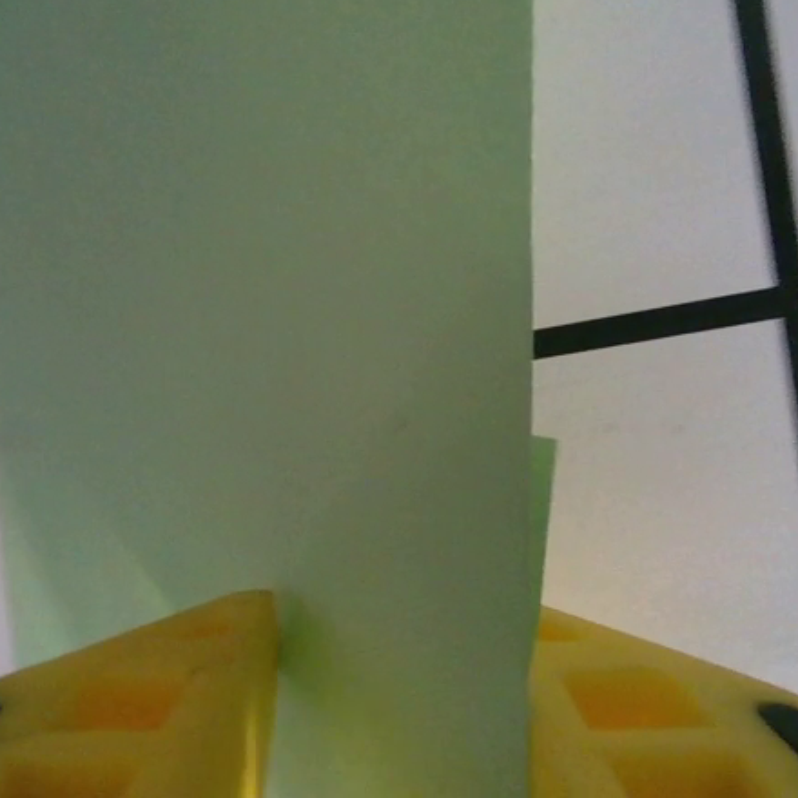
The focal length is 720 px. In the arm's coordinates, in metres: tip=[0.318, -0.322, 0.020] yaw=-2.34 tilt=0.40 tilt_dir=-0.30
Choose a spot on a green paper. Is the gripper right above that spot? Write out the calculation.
Green paper: at (238, 149)
Going straight down, the gripper lands at: (375, 620)
Gap right in the picture ≈ -0.020 m
Gap up in the picture ≈ 0.064 m
Picture right, in the arm's axes = (cos(yaw), sin(yaw)) = (cos(-2.34), sin(-2.34)) = (-0.696, -0.718)
Picture up, in the arm's axes = (-sin(yaw), cos(yaw)) = (0.718, -0.696)
Move = gap right × picture right + gap up × picture up = -0.020 × (-0.696, -0.718) + 0.064 × (0.718, -0.696) = (0.060, -0.030) m
New position = tip + move = (0.318, -0.322) + (0.060, -0.030) = (0.378, -0.352) m
Length of the move = √(0.060² + (-0.030)²) = 0.067 m
Lined up (within 0.02 m)? 0.067 ≥ 0.02, so no
